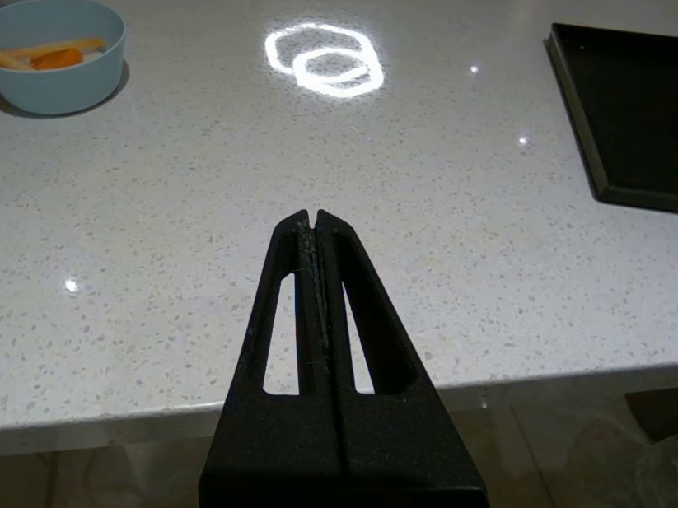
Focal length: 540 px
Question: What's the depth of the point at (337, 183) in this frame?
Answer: 36.5 centimetres

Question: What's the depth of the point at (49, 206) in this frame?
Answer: 31.7 centimetres

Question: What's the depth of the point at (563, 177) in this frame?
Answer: 39.9 centimetres

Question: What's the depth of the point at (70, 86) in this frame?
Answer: 35.7 centimetres

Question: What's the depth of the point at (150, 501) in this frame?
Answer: 95.8 centimetres

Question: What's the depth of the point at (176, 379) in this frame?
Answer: 25.5 centimetres

